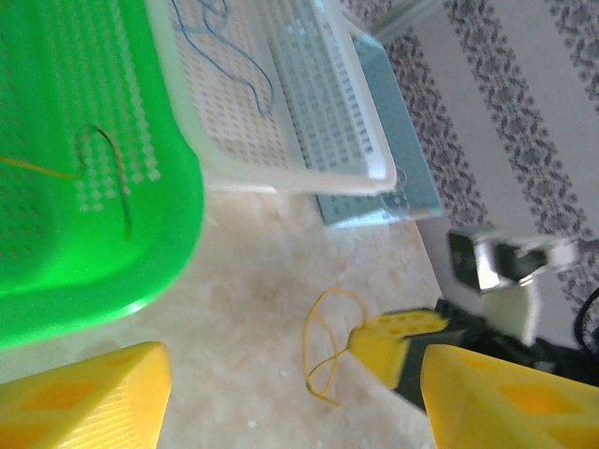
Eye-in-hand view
When the white basket @ (321, 142) is moved to the green basket @ (98, 238), does it go right or left in the photo? Return JSON.
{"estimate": "left"}
Does the white basket @ (321, 142) need to move down or up in the image so that it reaches the green basket @ (98, 238)? Return JSON.
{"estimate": "down"}
The green basket @ (98, 238) is the goal; which way does the white basket @ (321, 142) move relative to the camera: farther or closer? Return JSON.
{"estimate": "closer"}
